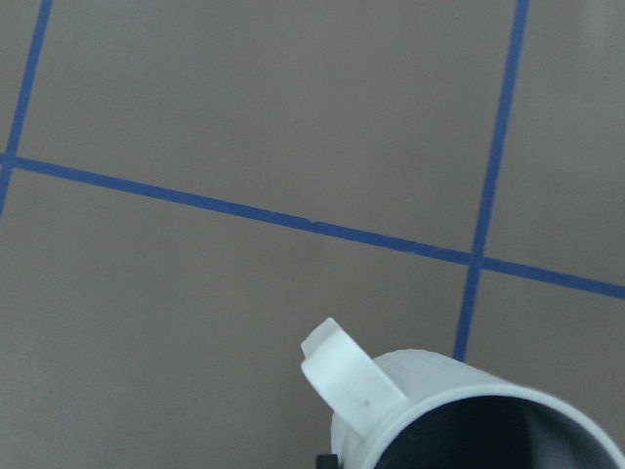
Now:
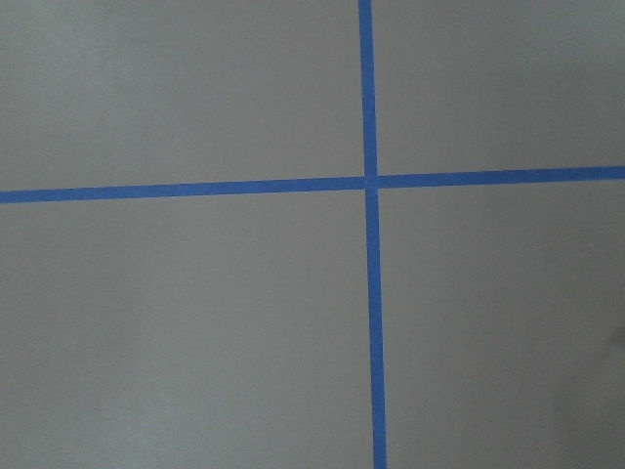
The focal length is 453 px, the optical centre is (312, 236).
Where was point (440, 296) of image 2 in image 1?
[38, 276]
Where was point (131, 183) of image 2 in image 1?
out of view
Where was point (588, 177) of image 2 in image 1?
[189, 202]
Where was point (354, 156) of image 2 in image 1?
[1, 133]
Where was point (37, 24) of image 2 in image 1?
out of view
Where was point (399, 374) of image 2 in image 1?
out of view
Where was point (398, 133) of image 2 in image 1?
[44, 122]
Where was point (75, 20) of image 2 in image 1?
out of view
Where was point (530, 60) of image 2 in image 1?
[170, 87]
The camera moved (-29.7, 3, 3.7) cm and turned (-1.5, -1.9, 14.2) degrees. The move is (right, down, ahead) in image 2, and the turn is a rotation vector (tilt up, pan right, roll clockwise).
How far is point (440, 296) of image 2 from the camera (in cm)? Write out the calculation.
Match in image 1: (38, 276)
Lens distortion: small
Without the rotation = (38, 276) rotated by (1.5, 1.9, -14.2) degrees = (75, 326)
Parallax in x = 75 − 440 = -365 px
Pixels from centre = 75 − 312 = -237 px
Depth = (focal length × move right − pixels from centre × move ahead) ÷ parallax = (453 × (-29.7) − (-237) × 3.7) ÷ (-365) = (-13454.1 − (-876.9)) ÷ (-365) = -12577.2 ÷ (-365) = 34.5 cm
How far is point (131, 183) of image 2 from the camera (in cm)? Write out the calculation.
Match in image 1: out of view, so can't triangulate
Depth by eye ≈ 36.8 cm
